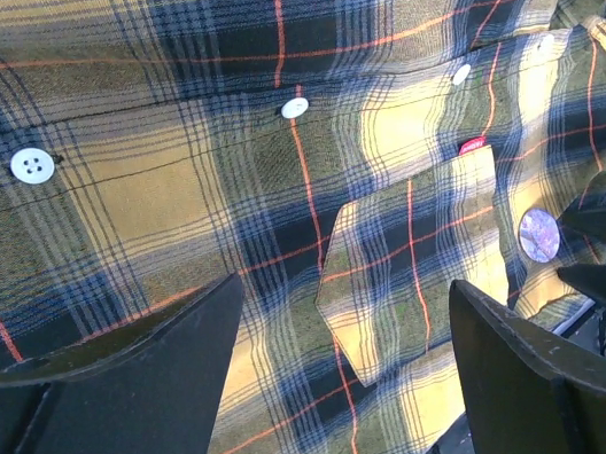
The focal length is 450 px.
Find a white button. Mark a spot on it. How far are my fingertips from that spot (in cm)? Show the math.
Where the fingertips would meet: pixel (343, 286), depth ≈ 14.9 cm
White button: pixel (32, 166), depth ≈ 15.6 cm
Ahead = object depth - fingertip depth = 15.6 - 14.9 = 0.7 cm
Right of the fingertips ≈ -10.9 cm
Down from the fingertips ≈ -4.1 cm
Straight-line distance = √(ahead² + right² + down²) = √(0.7² + (-10.9)² + (-4.1)²) = 11.7 cm
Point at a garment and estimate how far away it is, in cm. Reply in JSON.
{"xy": [149, 70], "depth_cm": 15.5}
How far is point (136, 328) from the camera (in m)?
0.10
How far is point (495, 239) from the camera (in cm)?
31.6
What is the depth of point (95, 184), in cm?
16.9
